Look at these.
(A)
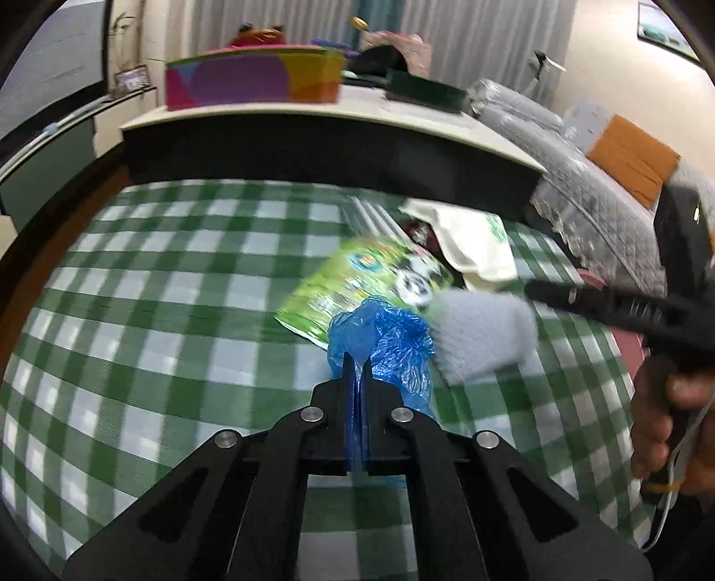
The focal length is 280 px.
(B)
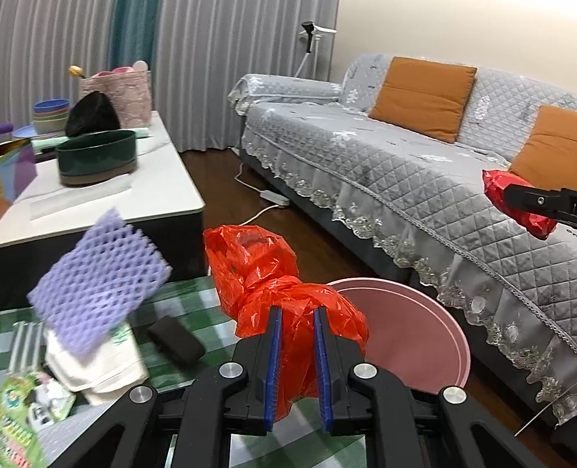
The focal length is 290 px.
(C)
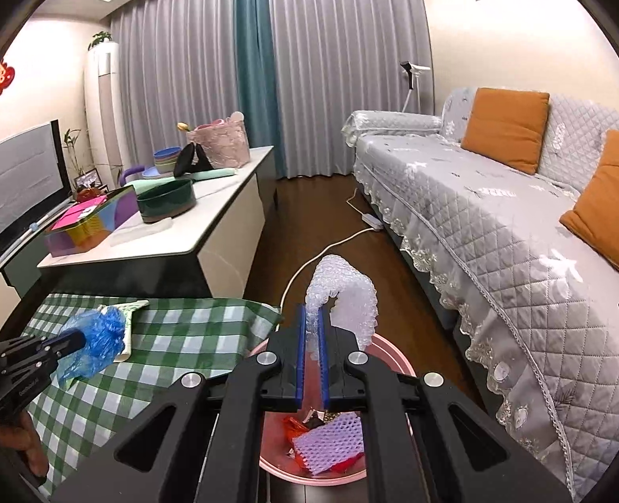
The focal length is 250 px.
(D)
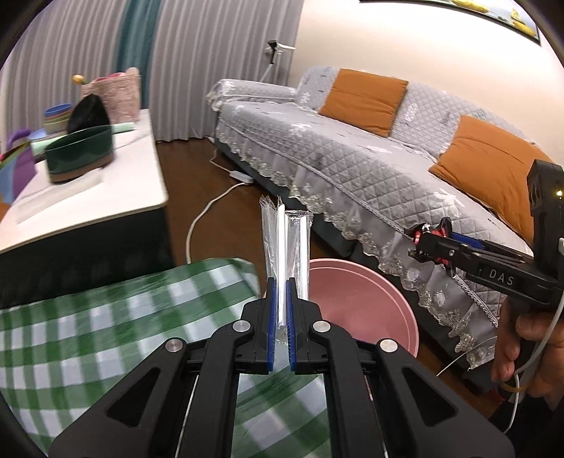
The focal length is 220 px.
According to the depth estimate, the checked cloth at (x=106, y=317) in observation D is 17.2 centimetres from the camera.
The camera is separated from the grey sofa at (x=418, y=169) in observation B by 64.5 centimetres.
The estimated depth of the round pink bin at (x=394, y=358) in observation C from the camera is 31.1 centimetres.
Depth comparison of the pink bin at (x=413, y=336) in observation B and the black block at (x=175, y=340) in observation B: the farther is the pink bin.
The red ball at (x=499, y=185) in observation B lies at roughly 18.9 centimetres from the camera.
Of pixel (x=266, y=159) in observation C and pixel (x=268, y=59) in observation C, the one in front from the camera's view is pixel (x=266, y=159) in observation C.
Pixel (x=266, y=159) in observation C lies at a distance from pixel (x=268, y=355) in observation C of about 110.7 centimetres.
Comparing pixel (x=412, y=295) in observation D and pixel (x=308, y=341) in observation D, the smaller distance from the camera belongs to pixel (x=308, y=341) in observation D.
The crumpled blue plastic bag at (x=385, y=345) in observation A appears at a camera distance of 13.7 centimetres.
